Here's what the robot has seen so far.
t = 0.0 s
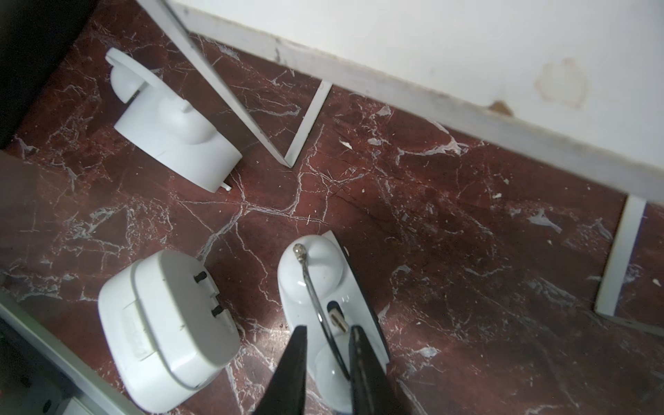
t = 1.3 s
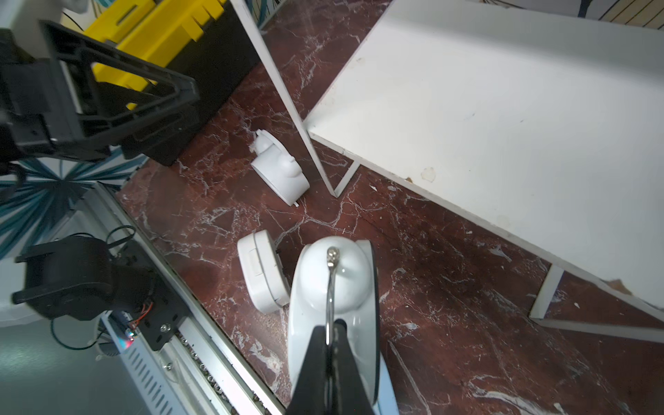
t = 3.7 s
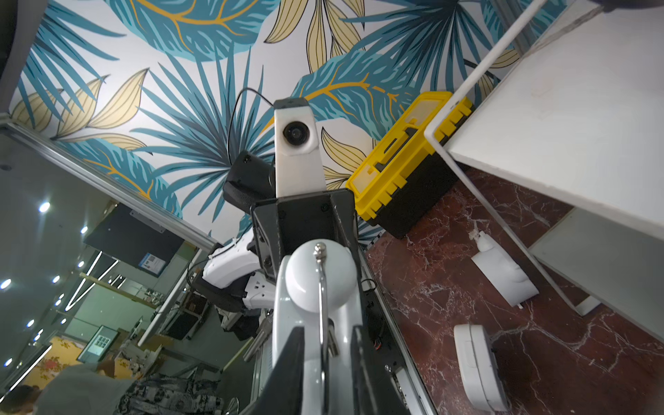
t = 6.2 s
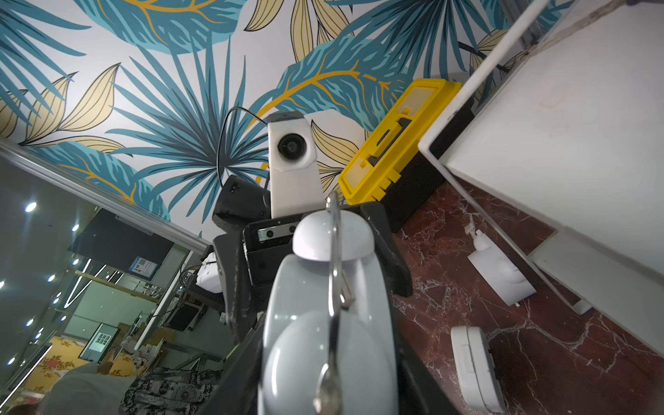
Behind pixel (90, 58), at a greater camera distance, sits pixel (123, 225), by 25.1 cm.
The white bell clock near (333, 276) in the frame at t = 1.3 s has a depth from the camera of 10.3 cm.
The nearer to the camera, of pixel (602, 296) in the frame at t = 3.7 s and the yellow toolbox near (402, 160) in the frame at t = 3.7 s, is pixel (602, 296) in the frame at t = 3.7 s.
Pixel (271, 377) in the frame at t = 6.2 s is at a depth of 6.6 cm.
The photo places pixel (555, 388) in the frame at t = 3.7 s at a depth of 30.3 cm.
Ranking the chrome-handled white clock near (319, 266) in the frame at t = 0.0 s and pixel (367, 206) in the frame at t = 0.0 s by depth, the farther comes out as pixel (367, 206) in the frame at t = 0.0 s.
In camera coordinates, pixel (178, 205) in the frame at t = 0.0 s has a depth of 24.8 cm.
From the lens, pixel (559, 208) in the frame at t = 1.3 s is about 15.5 cm away.
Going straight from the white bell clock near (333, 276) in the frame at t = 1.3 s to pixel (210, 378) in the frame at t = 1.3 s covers 34.5 cm.
